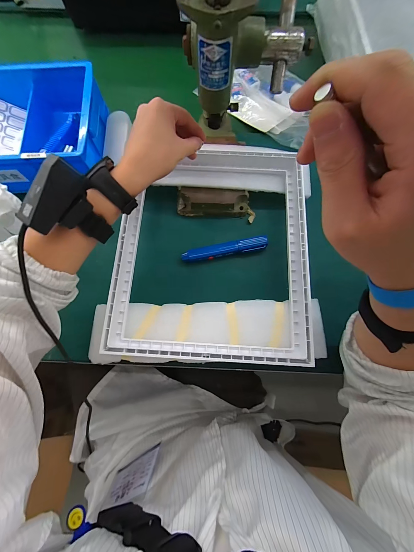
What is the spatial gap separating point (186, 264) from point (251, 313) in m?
0.140

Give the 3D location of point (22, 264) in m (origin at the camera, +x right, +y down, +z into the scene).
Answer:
(-0.179, -0.012, 0.220)

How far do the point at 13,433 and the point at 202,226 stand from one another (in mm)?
358

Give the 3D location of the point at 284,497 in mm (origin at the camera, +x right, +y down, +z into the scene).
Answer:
(77, 220, 224)

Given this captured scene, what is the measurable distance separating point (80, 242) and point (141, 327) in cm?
13.9

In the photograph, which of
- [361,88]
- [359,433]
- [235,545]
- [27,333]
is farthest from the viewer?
[359,433]

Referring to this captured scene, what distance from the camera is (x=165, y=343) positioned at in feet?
1.025

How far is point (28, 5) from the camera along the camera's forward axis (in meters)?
0.538

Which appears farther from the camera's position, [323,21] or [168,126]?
[323,21]

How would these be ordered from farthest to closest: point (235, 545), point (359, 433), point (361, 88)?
point (359, 433) > point (235, 545) > point (361, 88)

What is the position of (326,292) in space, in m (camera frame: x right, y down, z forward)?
(0.169, 0.023, 0.319)

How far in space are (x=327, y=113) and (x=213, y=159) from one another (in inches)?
11.51

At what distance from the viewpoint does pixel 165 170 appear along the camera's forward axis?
0.284 m

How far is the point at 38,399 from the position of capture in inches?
8.98

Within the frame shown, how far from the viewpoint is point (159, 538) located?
0.201 metres

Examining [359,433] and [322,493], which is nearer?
[359,433]

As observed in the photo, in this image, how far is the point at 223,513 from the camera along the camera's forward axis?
0.713 feet

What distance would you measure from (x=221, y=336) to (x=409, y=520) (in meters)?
0.226

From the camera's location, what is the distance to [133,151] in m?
0.259

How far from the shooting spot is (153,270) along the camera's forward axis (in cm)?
37.6

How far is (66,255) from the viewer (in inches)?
9.95

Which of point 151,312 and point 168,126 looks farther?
point 151,312

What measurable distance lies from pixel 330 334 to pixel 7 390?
0.363m
